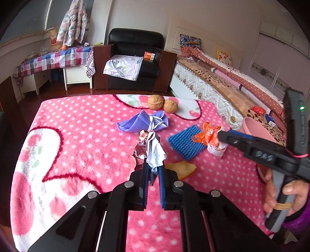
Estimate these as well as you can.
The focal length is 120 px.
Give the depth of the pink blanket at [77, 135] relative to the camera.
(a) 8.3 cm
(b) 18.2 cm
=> b
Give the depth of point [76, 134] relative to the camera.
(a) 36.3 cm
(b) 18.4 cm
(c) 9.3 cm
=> b
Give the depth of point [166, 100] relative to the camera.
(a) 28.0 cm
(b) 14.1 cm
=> a
